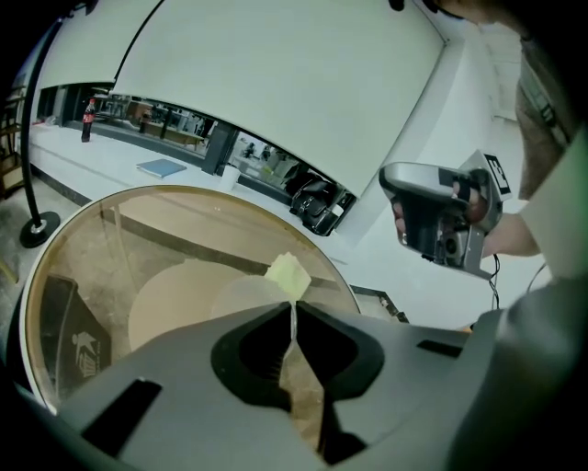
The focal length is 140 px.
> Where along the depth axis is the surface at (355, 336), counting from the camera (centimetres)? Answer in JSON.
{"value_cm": 5.8}
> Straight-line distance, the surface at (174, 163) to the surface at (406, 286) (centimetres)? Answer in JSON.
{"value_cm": 223.0}
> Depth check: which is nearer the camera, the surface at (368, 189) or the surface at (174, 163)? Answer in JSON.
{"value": "surface at (174, 163)"}
